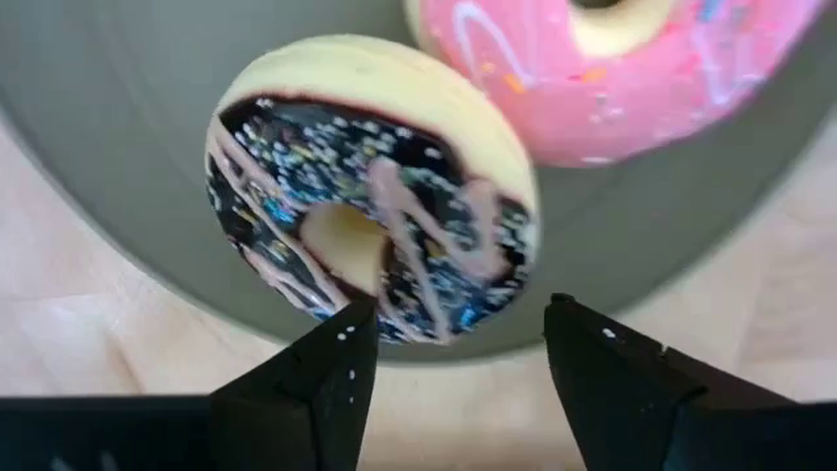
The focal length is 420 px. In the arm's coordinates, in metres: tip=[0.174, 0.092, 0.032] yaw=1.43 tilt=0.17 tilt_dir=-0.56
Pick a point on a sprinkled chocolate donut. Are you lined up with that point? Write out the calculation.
Sprinkled chocolate donut: at (373, 190)
Going straight down, the gripper lands at: (461, 308)
Gap right in the picture ~ -0.019 m
Gap up in the picture ~ 0.037 m
Picture right, in the arm's axes = (cos(yaw), sin(yaw)) = (cos(1.43), sin(1.43)) = (0.140, 0.990)
Picture up, in the arm's axes = (-sin(yaw), cos(yaw)) = (-0.990, 0.140)
Move = gap right * picture right + gap up * picture up = -0.019 * (0.140, 0.990) + 0.037 * (-0.990, 0.140) = (-0.039, -0.014) m
New position = tip + move = (0.174, 0.092) + (-0.039, -0.014) = (0.135, 0.078) m
Length of the move = sqrt((-0.039)**2 + (-0.014)**2) = 0.041 m
Lined up (within 0.02 m)? 0.041 >= 0.02, so no
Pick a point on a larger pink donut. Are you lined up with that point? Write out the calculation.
Larger pink donut: at (628, 66)
Going straight down, the gripper lands at: (461, 308)
Gap right in the picture ~ 0.031 m
Gap up in the picture ~ 0.058 m
Picture right, in the arm's axes = (cos(yaw), sin(yaw)) = (cos(1.43), sin(1.43)) = (0.140, 0.990)
Picture up, in the arm's axes = (-sin(yaw), cos(yaw)) = (-0.990, 0.140)
Move = gap right * picture right + gap up * picture up = 0.031 * (0.140, 0.990) + 0.058 * (-0.990, 0.140) = (-0.053, 0.039) m
New position = tip + move = (0.174, 0.092) + (-0.053, 0.039) = (0.121, 0.131) m
Length of the move = sqrt((-0.053)**2 + 0.039**2) = 0.066 m
Lined up (within 0.02 m)? 0.066 >= 0.02, so no
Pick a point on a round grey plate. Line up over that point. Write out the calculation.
Round grey plate: at (119, 196)
Going straight down, the gripper lands at: (461, 308)
Gap right in the picture ~ -0.096 m
Gap up in the picture ~ 0.022 m
Picture right, in the arm's axes = (cos(yaw), sin(yaw)) = (cos(1.43), sin(1.43)) = (0.140, 0.990)
Picture up, in the arm's axes = (-sin(yaw), cos(yaw)) = (-0.990, 0.140)
Move = gap right * picture right + gap up * picture up = -0.096 * (0.140, 0.990) + 0.022 * (-0.990, 0.140) = (-0.035, -0.092) m
New position = tip + move = (0.174, 0.092) + (-0.035, -0.092) = (0.139, 0.000) m
Length of the move = sqrt((-0.035)**2 + (-0.092)**2) = 0.098 m
Lined up already (within 0.02 m)? 0.098 >= 0.02, so no
